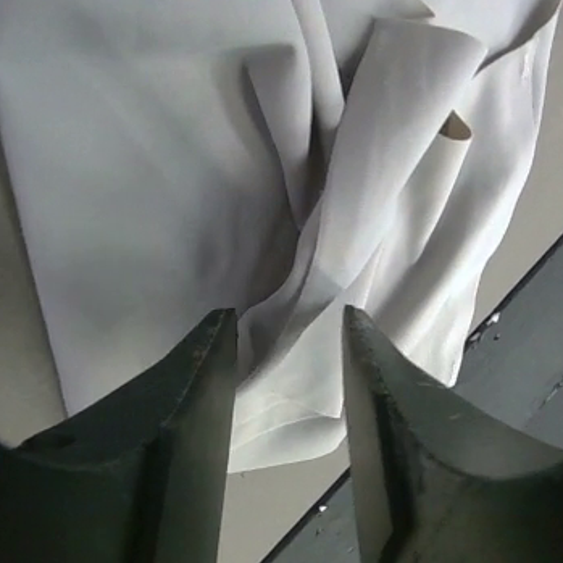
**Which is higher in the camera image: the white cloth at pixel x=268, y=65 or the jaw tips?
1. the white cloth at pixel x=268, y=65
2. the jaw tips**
1

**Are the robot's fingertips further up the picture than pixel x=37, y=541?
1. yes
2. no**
1

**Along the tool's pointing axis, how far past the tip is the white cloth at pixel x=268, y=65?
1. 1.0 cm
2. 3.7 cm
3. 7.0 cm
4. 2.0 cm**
2

